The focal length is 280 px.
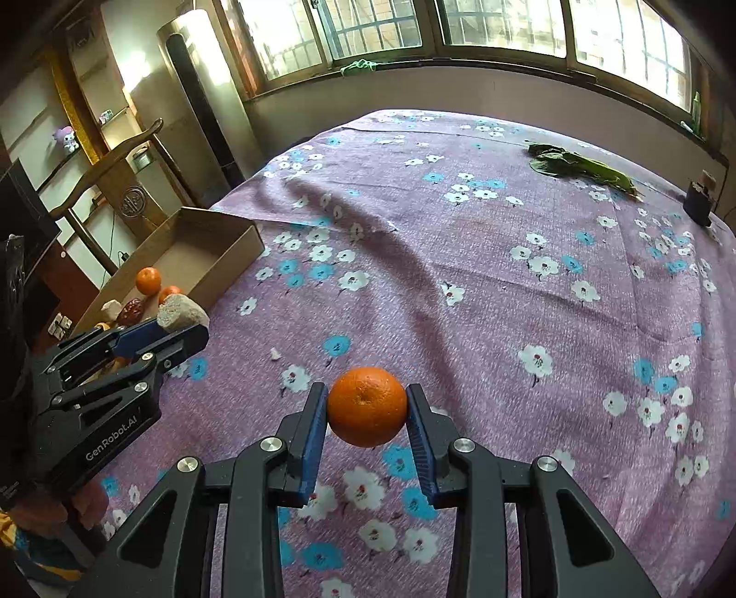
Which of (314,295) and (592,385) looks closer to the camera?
(592,385)

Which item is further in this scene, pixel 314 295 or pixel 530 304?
pixel 314 295

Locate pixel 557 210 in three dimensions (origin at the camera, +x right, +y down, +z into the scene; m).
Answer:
(0.213, -0.117, 0.240)

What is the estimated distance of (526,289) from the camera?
19.1 centimetres

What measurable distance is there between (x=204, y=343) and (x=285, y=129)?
1907 millimetres

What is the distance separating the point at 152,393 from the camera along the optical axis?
102 millimetres

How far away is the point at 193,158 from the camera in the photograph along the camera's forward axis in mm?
1556

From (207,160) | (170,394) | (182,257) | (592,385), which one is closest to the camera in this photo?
(592,385)

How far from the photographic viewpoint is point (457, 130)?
0.419 m

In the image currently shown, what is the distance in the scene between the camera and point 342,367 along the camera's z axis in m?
0.189

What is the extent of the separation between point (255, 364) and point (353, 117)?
152.6 centimetres

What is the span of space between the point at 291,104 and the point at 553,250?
5.916ft

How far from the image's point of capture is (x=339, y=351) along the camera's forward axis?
0.652 ft

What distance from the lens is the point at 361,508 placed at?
0.431 ft

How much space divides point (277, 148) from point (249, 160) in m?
0.221

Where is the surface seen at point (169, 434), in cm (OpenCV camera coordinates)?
(-16.3, 9.8, 18.1)

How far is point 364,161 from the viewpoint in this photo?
1.276 ft

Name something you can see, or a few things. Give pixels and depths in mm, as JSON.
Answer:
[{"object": "tiny pale crumb", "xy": [275, 353], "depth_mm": 208}]
